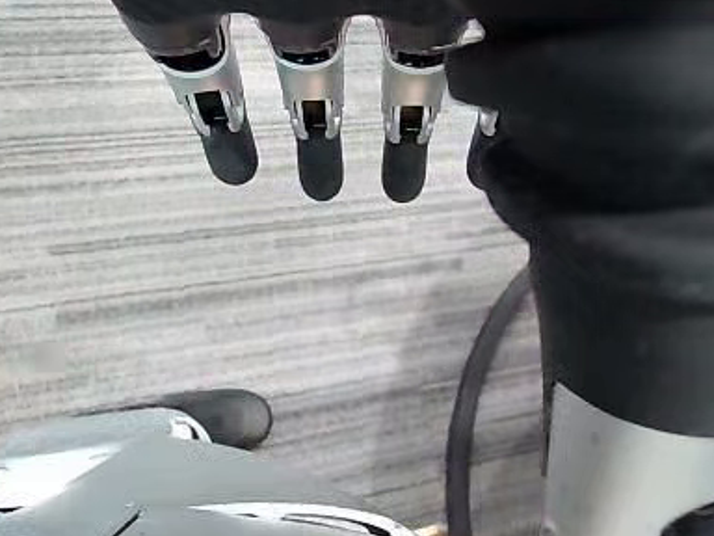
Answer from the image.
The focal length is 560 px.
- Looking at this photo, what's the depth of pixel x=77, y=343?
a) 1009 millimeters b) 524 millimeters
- b)
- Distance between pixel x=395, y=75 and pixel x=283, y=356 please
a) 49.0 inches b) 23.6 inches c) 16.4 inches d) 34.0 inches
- c)
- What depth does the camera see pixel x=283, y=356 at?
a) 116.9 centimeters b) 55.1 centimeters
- b)
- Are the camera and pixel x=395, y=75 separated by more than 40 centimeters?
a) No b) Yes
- a)
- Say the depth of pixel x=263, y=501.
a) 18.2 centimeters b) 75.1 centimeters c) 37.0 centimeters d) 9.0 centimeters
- a)
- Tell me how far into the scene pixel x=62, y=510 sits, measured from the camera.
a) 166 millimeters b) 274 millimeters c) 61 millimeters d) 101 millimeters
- a)
